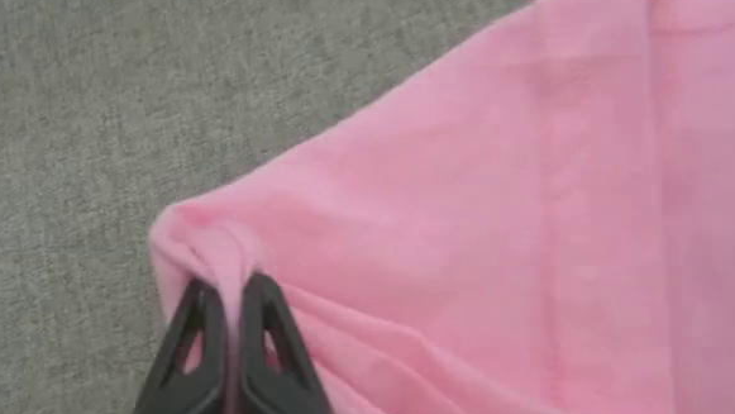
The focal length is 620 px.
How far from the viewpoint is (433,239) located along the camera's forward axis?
13.5 cm

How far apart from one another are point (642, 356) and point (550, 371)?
0.056ft

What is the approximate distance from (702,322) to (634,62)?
0.180 ft

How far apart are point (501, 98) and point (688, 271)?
0.164 feet

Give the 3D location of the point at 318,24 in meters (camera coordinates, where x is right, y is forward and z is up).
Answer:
(-0.012, 0.151, 0.044)

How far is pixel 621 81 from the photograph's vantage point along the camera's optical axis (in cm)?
14.6

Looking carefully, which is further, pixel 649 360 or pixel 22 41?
pixel 22 41

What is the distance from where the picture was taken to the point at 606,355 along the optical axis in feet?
0.432

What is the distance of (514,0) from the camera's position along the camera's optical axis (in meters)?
0.154

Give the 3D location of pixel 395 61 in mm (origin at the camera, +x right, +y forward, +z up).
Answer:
(6, 149, 34)

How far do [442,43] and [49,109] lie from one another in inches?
3.83

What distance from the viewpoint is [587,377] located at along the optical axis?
0.428ft

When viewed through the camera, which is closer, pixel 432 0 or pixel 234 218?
pixel 234 218

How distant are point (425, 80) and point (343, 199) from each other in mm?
35

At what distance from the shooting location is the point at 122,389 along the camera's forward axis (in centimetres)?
12.7

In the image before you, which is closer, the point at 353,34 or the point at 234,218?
the point at 234,218

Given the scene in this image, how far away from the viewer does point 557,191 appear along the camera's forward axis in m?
0.141

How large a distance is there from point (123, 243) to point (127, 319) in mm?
18

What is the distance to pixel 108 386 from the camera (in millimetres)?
128

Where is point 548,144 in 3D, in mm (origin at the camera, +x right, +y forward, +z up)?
(37, 143, 13)

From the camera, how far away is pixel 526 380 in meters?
0.129
